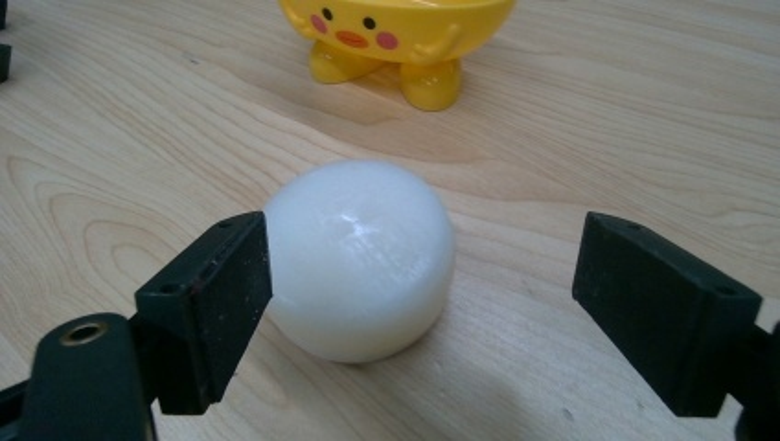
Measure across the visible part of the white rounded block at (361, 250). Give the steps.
Actual span ≈ 6.6 cm
Edge pixels: (358, 160), (365, 360)
Apparent span = √((365 - 358)² + (360 - 160)²) = 200 px
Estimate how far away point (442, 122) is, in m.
0.201
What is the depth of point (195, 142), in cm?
20.2
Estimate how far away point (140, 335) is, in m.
0.063
